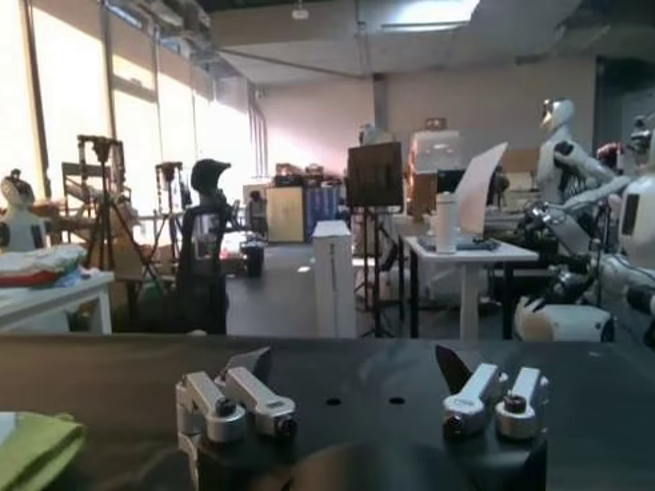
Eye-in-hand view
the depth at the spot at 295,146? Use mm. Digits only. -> 8414
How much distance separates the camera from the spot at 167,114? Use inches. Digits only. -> 277.9
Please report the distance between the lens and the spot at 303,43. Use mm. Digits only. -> 6783
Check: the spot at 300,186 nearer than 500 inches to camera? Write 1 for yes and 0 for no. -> 1
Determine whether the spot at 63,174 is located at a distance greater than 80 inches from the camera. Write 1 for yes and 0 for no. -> 1
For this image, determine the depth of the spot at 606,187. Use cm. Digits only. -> 235.8
